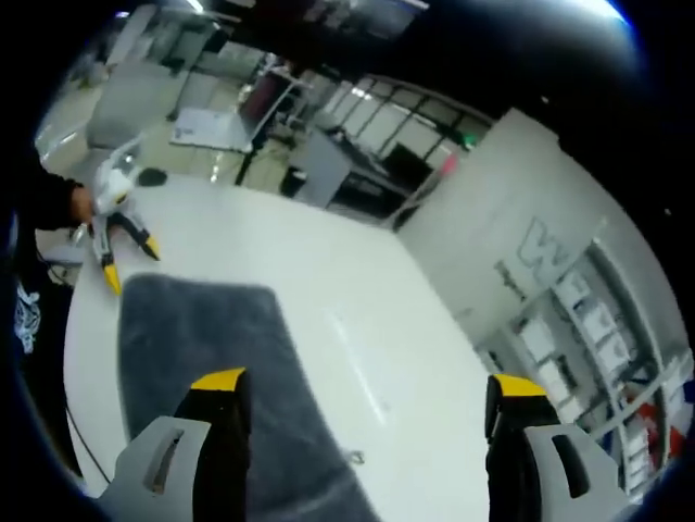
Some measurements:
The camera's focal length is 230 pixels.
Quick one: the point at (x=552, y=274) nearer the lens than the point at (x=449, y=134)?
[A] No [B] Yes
B
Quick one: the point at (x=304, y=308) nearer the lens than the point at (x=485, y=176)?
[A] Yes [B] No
A
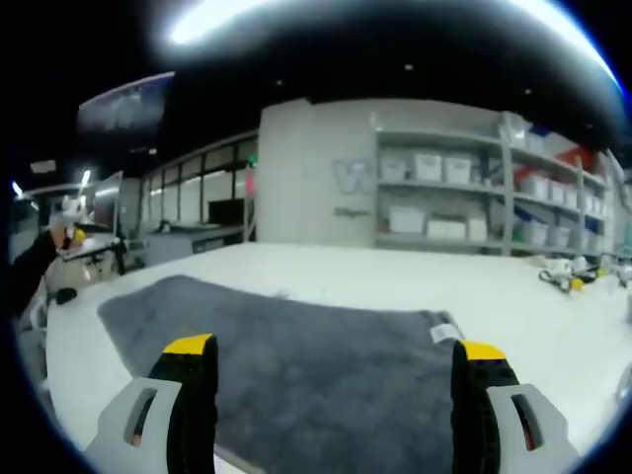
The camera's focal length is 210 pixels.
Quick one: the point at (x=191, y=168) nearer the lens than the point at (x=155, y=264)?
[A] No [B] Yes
A
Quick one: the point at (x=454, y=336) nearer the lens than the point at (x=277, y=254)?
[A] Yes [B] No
A
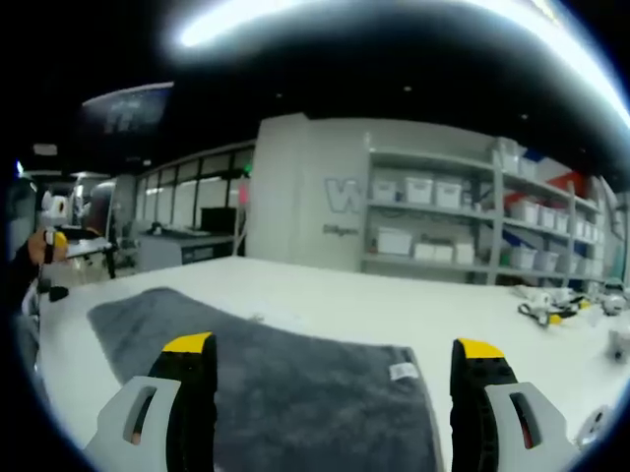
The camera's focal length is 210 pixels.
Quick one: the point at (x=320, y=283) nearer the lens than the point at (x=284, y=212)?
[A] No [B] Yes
B
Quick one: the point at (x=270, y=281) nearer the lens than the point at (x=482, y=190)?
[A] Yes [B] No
A
